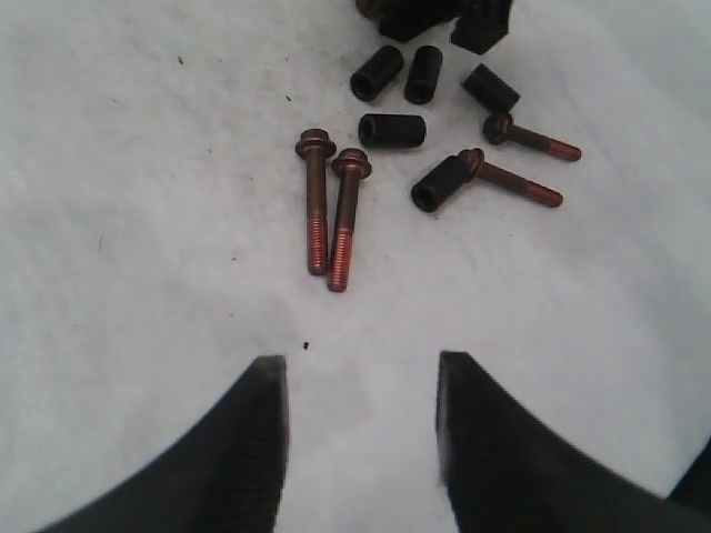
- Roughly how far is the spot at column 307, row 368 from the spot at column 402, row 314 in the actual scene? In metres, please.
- About 0.05 metres, straight-line.
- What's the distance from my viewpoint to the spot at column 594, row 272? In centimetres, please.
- That's 32 centimetres.
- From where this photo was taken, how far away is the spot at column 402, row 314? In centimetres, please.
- Estimated at 25 centimetres.
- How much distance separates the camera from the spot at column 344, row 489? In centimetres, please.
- 21 centimetres from the camera.
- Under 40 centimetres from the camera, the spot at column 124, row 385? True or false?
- true
